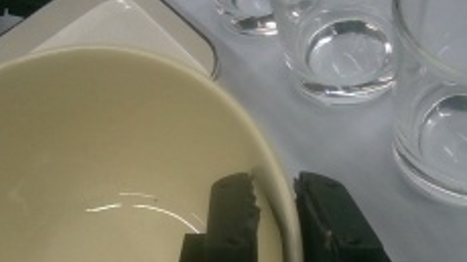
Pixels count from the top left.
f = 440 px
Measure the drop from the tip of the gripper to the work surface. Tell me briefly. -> To bring its tips level with the work surface, the hand must descend 88 millimeters.
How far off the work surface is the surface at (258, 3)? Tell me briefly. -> The surface at (258, 3) is 15 millimeters above the work surface.
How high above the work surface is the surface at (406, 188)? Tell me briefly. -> The surface at (406, 188) is 0 millimeters above the work surface.
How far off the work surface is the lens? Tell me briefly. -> The lens's height over the work surface is 189 millimeters.
